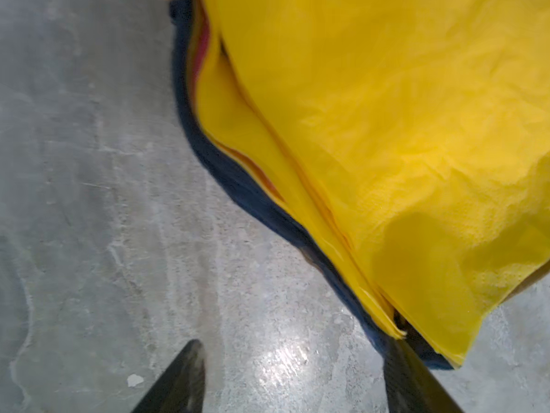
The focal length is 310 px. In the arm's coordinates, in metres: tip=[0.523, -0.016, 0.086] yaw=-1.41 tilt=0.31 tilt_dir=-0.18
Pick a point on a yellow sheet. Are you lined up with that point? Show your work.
Yellow sheet: at (472, 71)
Where the gripper would land: (275, 252)
Gap right in the picture ≈ 0.075 m
Gap up in the picture ≈ 0.083 m
Picture right, in the arm's axes = (cos(yaw), sin(yaw)) = (cos(-1.41), sin(-1.41)) = (0.160, -0.987)
Picture up, in the arm's axes = (-sin(yaw), cos(yaw)) = (0.987, 0.160)
Move = gap right × picture right + gap up × picture up = 0.075 × (0.160, -0.987) + 0.083 × (0.987, 0.160) = (0.094, -0.061) m
Goal = tip + move = (0.523, -0.016) + (0.094, -0.061) = (0.617, -0.077) m
Length of the move = √(0.094² + (-0.061)²) = 0.112 m
Lined up (within 0.02 m)? 0.112 ≥ 0.02, so no
